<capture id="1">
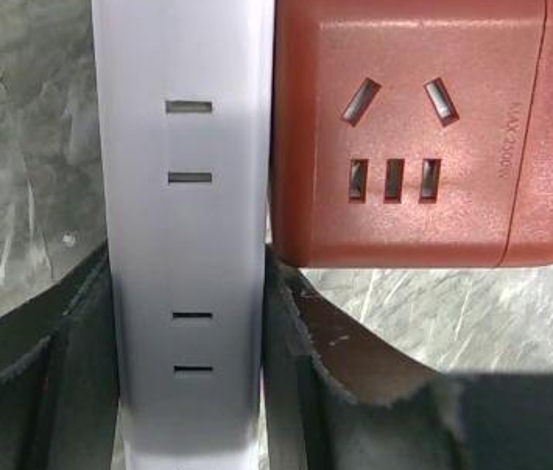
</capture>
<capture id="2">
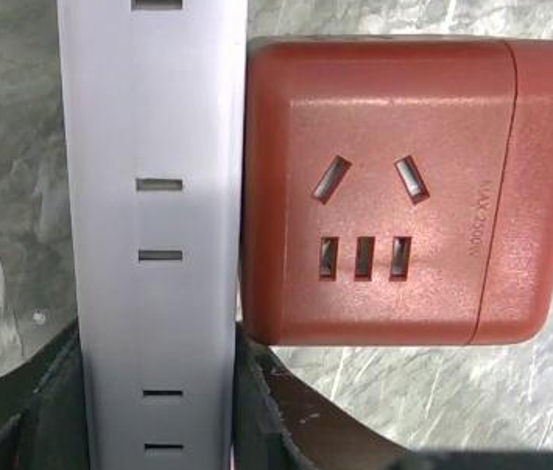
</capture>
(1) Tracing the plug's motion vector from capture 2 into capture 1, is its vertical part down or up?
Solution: up
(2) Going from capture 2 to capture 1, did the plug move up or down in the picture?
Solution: up
